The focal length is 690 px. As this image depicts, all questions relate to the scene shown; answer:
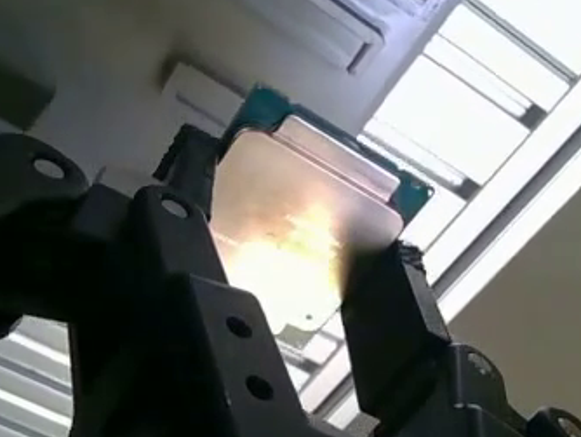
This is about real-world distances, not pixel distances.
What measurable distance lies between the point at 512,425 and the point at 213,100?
0.584ft

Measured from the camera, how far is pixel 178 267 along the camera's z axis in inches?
3.65

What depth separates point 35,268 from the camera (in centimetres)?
10.2

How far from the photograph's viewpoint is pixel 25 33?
0.825 ft

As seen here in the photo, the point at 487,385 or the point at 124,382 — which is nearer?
the point at 124,382

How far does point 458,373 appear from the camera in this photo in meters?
0.112

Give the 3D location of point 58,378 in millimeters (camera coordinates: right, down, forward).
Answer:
(-118, 82, 344)

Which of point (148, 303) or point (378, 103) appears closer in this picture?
point (148, 303)

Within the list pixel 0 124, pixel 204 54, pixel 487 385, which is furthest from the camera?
pixel 204 54

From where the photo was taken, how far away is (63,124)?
270 mm

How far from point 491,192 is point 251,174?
0.190 metres

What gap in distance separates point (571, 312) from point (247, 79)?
1.238 metres

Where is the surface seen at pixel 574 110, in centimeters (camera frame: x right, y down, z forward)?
(11.5, -4.4, 28.2)

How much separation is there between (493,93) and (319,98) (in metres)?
0.071

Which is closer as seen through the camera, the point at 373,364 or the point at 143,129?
the point at 373,364

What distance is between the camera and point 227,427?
6.9 centimetres

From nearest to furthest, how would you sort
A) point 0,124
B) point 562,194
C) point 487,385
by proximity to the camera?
1. point 487,385
2. point 0,124
3. point 562,194

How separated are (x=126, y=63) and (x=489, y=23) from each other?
0.138m

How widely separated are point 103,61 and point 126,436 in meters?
0.208

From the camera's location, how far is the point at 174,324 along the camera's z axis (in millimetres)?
85

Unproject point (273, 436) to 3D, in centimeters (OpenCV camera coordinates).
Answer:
(-0.2, 2.3, 7.1)

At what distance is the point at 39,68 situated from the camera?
0.258 metres

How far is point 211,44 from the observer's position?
0.256 meters
